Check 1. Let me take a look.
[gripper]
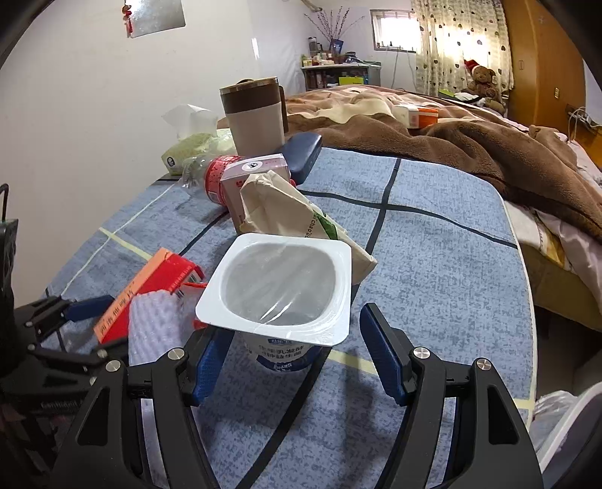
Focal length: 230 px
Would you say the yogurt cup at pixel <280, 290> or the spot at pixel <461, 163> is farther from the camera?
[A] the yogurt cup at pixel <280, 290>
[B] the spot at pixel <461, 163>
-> [B] the spot at pixel <461, 163>
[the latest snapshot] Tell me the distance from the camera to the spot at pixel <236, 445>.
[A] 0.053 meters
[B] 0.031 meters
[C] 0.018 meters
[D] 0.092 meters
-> [D] 0.092 meters
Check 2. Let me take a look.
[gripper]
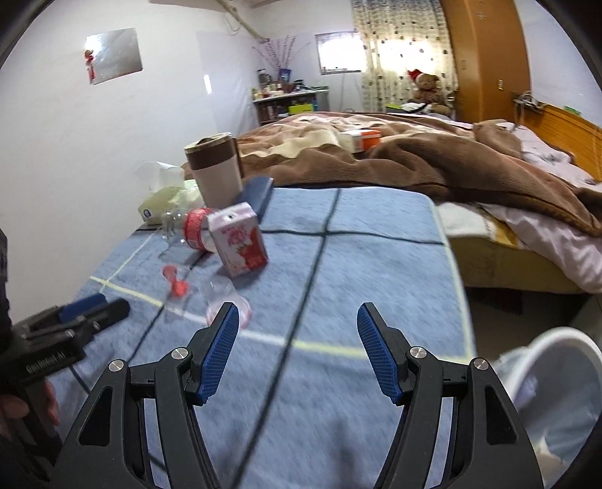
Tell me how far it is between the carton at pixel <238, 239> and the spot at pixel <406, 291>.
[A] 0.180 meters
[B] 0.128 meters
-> [A] 0.180 meters
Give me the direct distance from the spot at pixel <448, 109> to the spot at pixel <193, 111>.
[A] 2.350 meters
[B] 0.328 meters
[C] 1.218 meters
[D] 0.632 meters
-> [A] 2.350 meters
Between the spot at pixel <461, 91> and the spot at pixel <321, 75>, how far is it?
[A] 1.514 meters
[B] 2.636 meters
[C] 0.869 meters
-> [A] 1.514 meters
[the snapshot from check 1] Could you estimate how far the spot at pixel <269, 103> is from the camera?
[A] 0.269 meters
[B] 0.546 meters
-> [A] 0.269 meters
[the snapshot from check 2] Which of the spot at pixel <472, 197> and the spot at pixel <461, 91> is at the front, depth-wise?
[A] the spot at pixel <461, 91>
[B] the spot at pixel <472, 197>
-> [B] the spot at pixel <472, 197>
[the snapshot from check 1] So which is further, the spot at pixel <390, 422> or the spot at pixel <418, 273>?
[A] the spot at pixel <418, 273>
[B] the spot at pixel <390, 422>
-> [A] the spot at pixel <418, 273>
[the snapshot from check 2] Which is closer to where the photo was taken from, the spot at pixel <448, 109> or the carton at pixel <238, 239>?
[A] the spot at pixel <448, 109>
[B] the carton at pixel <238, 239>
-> [B] the carton at pixel <238, 239>
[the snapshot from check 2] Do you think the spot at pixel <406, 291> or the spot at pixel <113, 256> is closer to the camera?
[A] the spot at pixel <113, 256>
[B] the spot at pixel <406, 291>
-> [B] the spot at pixel <406, 291>
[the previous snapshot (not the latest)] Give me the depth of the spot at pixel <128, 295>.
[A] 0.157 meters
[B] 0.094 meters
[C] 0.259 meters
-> [A] 0.157 meters
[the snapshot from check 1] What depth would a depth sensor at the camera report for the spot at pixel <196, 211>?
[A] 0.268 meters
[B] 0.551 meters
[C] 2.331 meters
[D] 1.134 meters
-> [A] 0.268 meters
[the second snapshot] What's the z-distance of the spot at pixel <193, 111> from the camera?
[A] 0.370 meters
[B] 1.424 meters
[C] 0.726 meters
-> [B] 1.424 meters
